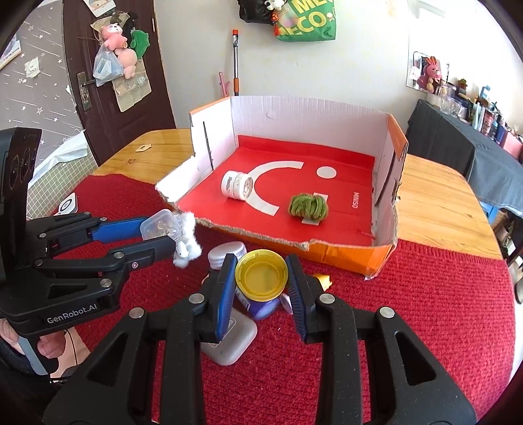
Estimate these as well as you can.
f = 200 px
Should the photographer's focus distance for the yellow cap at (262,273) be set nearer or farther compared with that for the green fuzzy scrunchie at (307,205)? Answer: Nearer
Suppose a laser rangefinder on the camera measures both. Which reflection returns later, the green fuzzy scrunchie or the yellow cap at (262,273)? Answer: The green fuzzy scrunchie
